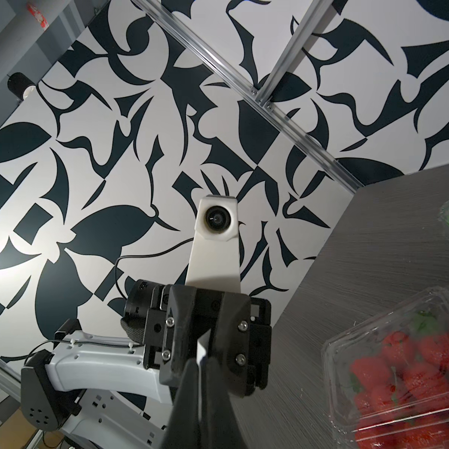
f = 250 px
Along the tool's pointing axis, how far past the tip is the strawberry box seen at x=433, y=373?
Approximately 117 millimetres.

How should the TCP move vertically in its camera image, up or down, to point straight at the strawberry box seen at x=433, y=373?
In the picture, down.

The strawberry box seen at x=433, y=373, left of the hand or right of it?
Should be right.

